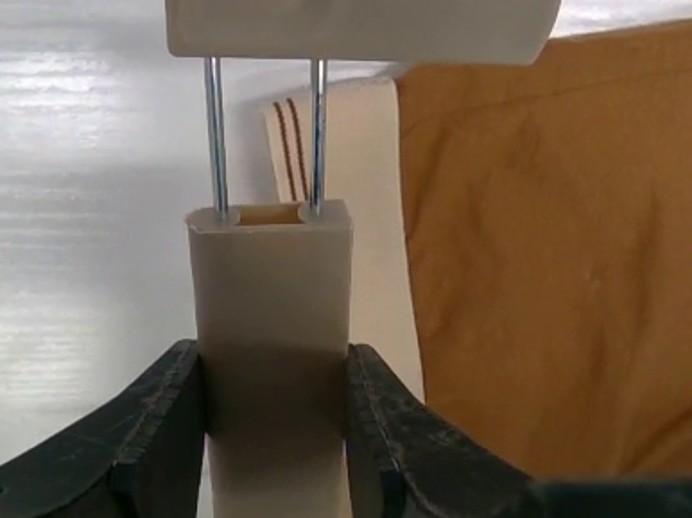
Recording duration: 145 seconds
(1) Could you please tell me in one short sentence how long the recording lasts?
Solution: The recording lasts 145 seconds.
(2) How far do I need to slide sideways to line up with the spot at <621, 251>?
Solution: Right 4.2 in.
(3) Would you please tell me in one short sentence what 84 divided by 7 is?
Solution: 84 divided by 7 is 12.
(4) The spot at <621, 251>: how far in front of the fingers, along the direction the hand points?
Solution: Roughly 2.5 in.
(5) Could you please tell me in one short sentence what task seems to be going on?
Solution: The gripper seems to be holding a beige tool by its handle, near some fabric on a table.
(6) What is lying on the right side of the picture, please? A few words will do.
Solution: A piece of brown fabric
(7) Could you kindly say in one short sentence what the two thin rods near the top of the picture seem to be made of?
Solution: The two thin rods seem to be made of shiny metal.
